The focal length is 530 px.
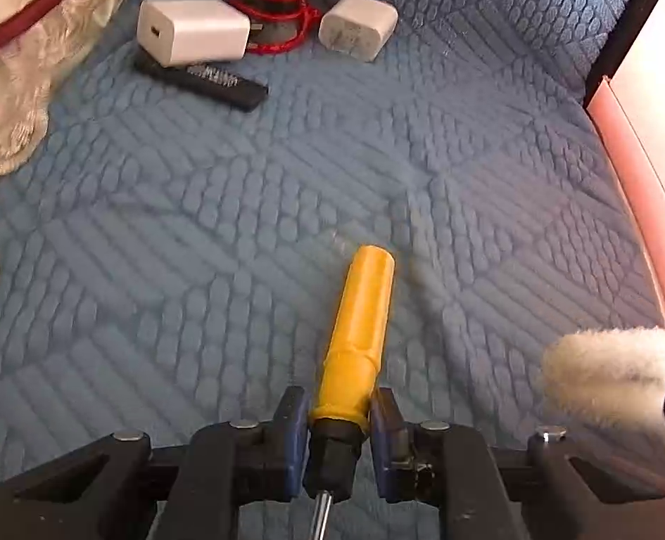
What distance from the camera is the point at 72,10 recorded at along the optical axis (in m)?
0.248

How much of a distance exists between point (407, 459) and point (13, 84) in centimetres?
23.5

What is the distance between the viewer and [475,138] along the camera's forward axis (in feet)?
1.023

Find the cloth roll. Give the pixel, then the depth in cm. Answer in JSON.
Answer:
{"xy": [623, 371], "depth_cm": 16.3}

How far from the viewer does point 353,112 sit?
298 mm

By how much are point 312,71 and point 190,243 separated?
6.12 inches

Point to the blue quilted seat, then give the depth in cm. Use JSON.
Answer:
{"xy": [234, 230], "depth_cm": 23.1}

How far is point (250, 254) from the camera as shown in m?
0.225

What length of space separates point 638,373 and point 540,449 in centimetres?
9.8

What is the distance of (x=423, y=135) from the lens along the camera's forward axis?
29.6 cm

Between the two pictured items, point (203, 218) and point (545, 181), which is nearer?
point (203, 218)

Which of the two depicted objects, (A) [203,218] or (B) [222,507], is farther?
(A) [203,218]

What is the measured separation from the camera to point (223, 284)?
214 millimetres

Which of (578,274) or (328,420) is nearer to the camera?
(328,420)

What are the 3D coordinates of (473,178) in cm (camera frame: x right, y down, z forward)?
(8.0, -5.2, 28.9)

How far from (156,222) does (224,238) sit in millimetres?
32

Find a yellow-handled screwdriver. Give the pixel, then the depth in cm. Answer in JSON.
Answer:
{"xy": [357, 328], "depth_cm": 18.3}

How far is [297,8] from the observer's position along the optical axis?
316mm

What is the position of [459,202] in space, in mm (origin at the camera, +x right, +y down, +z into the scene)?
(67, -36, 273)

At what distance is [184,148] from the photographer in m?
0.249

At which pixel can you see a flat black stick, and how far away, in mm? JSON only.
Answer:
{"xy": [200, 77], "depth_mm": 277}
